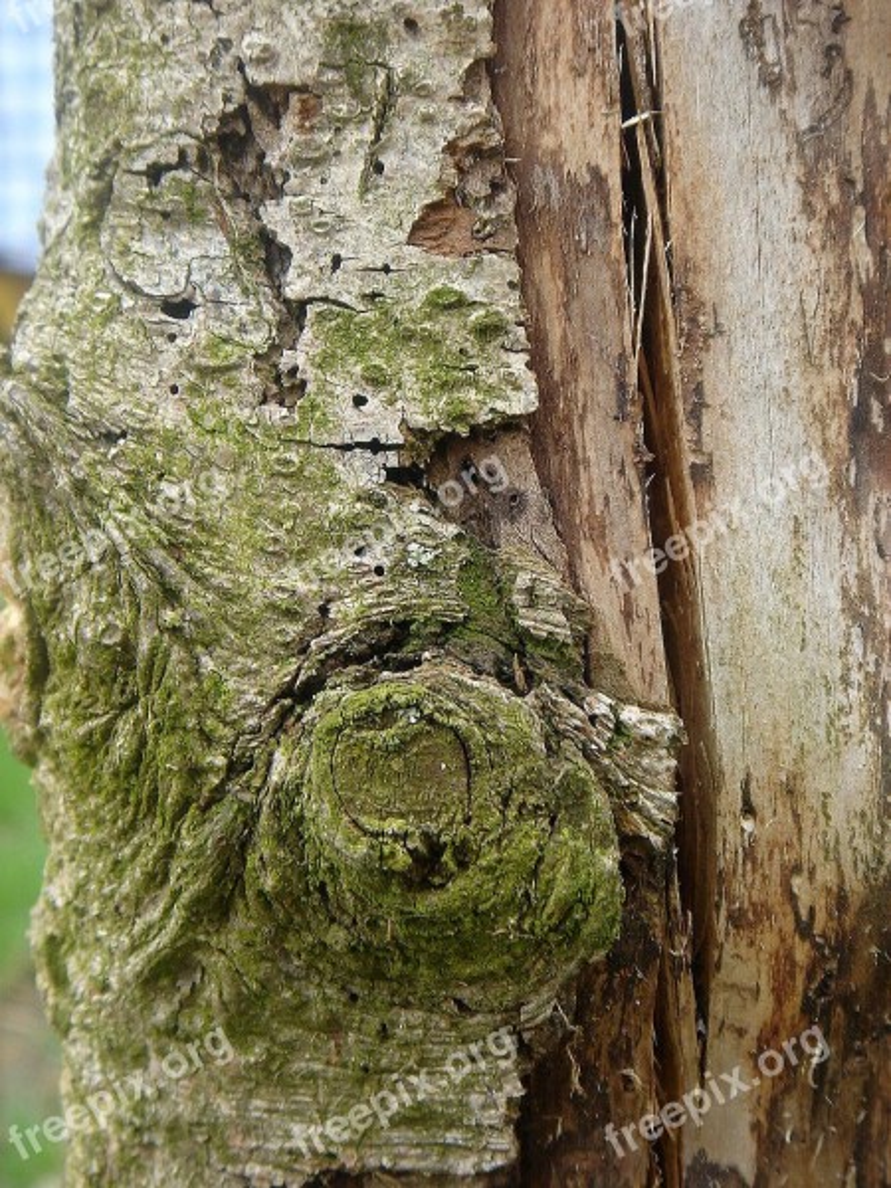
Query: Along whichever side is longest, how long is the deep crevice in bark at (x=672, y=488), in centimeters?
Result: 18.3 centimeters.
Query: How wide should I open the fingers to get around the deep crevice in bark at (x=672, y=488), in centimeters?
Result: 0.7 centimeters.
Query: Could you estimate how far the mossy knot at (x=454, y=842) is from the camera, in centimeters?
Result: 27.0 centimeters.
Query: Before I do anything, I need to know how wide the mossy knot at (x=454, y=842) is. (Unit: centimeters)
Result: 5.7 centimeters.
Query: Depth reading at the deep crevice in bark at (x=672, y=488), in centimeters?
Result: 30.4 centimeters.
